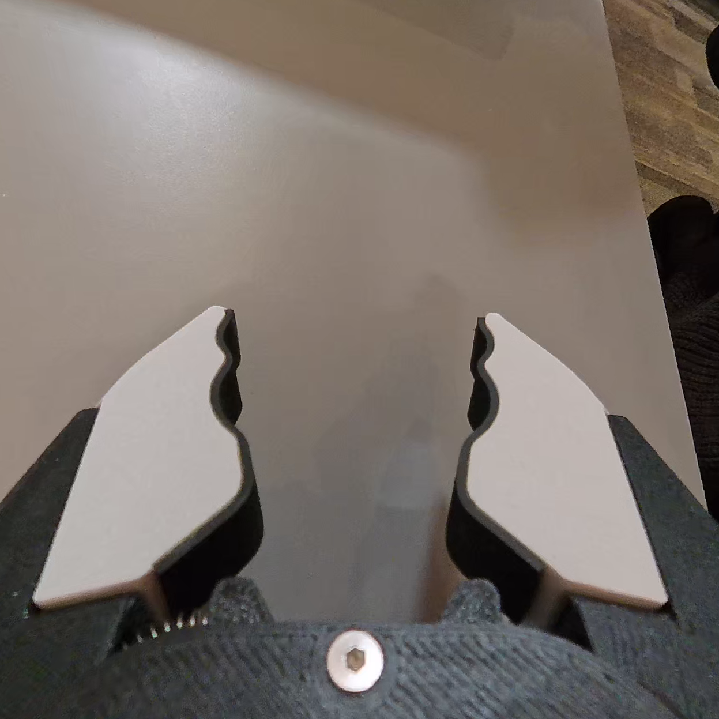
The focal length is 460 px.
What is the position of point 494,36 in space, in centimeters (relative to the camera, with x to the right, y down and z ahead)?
(7.8, -18.9, 26.2)

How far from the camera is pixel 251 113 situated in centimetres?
18.0

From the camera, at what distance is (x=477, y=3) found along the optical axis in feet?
0.870

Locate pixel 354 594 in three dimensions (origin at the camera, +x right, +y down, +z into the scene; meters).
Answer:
(-0.002, 0.071, 0.144)

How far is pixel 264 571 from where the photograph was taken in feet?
0.444

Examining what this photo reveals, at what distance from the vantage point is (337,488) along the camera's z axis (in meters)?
0.151

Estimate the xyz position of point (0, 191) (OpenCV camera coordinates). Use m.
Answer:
(-0.106, -0.050, 0.136)

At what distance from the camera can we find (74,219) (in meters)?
0.142

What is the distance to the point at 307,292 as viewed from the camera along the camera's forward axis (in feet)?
0.548

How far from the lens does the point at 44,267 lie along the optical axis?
0.135m

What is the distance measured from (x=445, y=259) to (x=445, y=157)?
56 mm

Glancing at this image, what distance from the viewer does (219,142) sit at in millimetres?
170

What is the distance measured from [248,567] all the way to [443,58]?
25.2 cm

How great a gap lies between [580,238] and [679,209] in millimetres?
185

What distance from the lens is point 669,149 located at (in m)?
1.801
